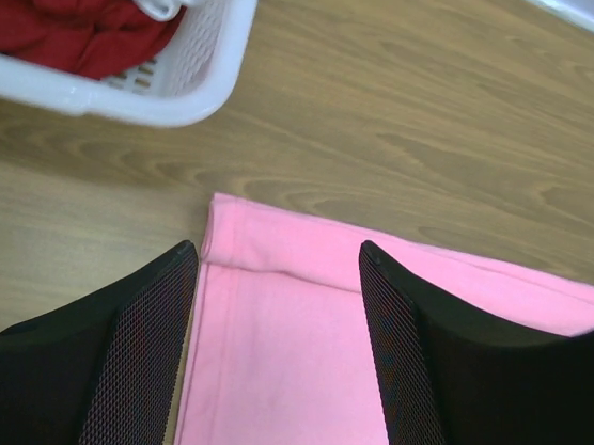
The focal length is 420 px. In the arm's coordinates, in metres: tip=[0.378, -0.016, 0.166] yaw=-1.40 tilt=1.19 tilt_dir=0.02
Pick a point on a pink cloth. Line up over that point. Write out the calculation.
Pink cloth: pixel (282, 375)
Spot straight below the gripper: (208, 285)
Gap right in the picture ≈ 0.054 m
Gap up in the picture ≈ -0.059 m
Picture right, in the arm's axes = (cos(yaw), sin(yaw)) = (cos(-1.40), sin(-1.40)) = (0.170, -0.985)
Picture up, in the arm's axes = (-sin(yaw), cos(yaw)) = (0.985, 0.170)
Move = gap right * picture right + gap up * picture up = 0.054 * (0.170, -0.985) + (-0.059) * (0.985, 0.170) = (-0.049, -0.063) m
Target = tip + move = (0.378, -0.016) + (-0.049, -0.063) = (0.329, -0.079) m
Length of the move = sqrt((-0.049)^2 + (-0.063)^2) = 0.080 m
Lined up before moving (within 0.02 m)? 0.080 >= 0.02, so no
